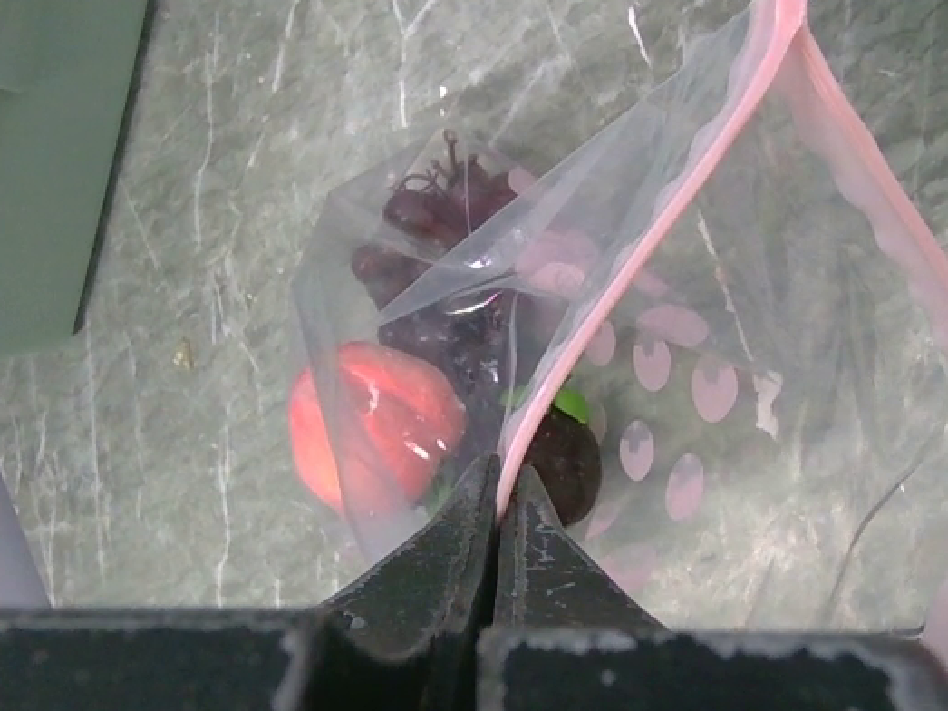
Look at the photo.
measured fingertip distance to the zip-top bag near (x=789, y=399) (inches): 10
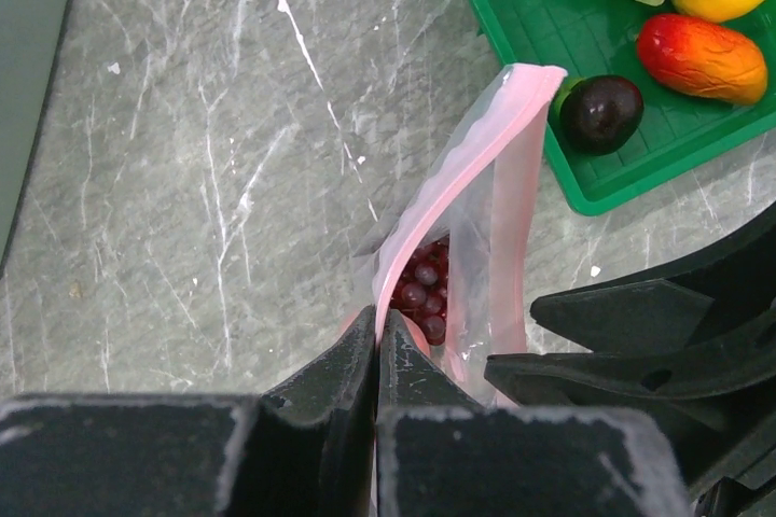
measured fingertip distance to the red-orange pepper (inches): 15
